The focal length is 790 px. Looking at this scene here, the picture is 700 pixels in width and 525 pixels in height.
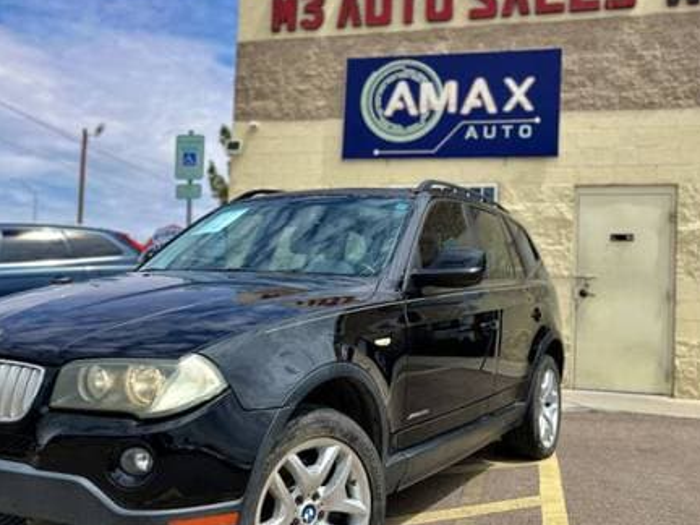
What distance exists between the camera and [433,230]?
394cm

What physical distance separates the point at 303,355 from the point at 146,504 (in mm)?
725

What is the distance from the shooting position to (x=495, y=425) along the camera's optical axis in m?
4.28

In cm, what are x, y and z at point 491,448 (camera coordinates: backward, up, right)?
(-548, -128, 98)

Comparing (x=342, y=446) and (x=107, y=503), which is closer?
(x=107, y=503)

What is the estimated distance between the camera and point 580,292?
30.5ft

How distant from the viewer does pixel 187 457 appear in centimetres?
225

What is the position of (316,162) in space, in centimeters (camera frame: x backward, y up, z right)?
(-1022, 129, -43)

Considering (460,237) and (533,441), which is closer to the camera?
(460,237)

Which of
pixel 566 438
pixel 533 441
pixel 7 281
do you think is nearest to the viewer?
pixel 533 441

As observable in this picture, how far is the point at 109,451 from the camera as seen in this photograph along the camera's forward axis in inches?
88.2

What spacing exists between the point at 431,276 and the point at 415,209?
1.79 ft

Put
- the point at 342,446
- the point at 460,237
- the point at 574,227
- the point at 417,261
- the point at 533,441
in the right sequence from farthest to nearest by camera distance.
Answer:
the point at 574,227 > the point at 533,441 > the point at 460,237 > the point at 417,261 > the point at 342,446

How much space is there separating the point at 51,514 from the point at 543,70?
860 cm

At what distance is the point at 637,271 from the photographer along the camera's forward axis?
9.21 meters

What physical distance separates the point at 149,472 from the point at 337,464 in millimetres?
773

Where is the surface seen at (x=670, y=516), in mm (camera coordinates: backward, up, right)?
(-4278, -1353, 1702)

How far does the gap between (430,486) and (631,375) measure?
5.39 m

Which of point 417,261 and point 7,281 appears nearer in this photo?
point 417,261

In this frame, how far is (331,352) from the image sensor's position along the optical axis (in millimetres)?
2788

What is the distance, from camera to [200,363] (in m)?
2.38

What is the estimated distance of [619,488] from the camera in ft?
15.8

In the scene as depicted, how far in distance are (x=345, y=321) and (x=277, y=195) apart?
5.25ft
